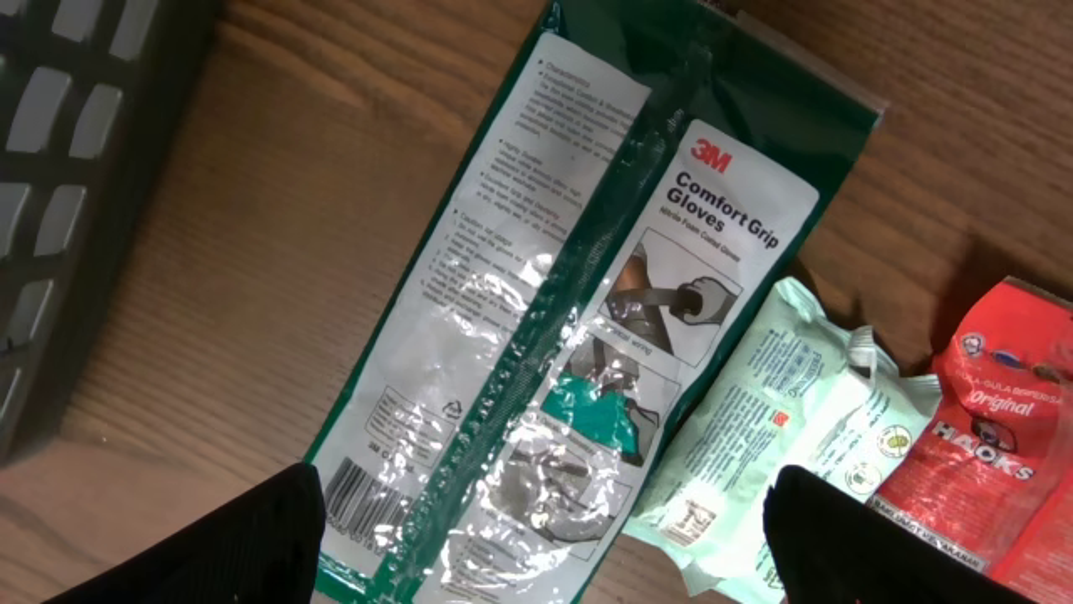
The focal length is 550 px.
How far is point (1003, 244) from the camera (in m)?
0.225
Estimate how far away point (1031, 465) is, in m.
0.201
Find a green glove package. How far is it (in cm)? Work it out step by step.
Location: (661, 156)
Endpoints: (423, 240), (689, 403)
Size in pixels = sqrt((689 - 423)**2 + (403 - 240)**2) = 312 px
Real size ~ 12.8 cm
Distance from the camera = focal length * real size / size in pixels = 550 * 12.8 / 312 = 22.6 cm
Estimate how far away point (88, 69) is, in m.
0.168
